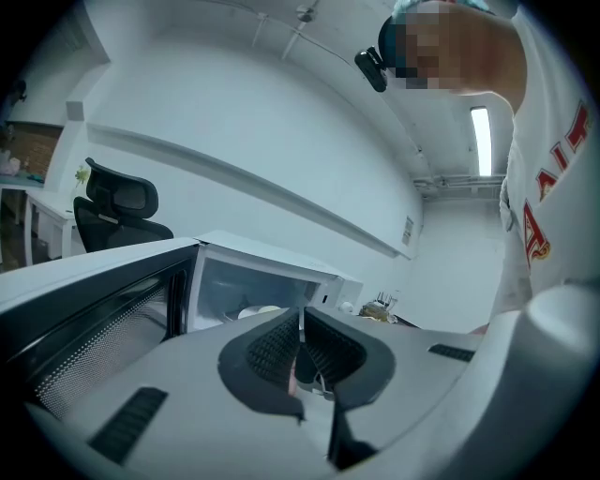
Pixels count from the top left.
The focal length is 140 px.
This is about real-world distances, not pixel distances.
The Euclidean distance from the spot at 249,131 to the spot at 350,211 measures 1.38m.
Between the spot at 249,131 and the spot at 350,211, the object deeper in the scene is the spot at 350,211.
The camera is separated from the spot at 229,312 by 0.35m.
